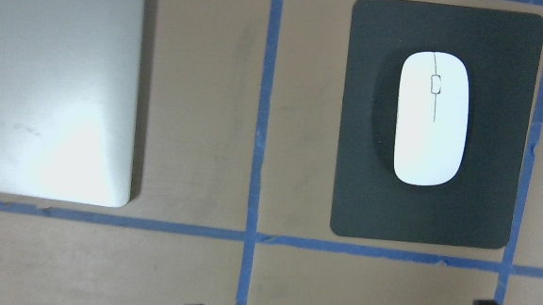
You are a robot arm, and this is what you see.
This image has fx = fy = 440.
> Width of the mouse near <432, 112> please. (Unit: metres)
0.058 metres or so.
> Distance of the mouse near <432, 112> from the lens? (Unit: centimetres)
About 35.7 centimetres from the camera.
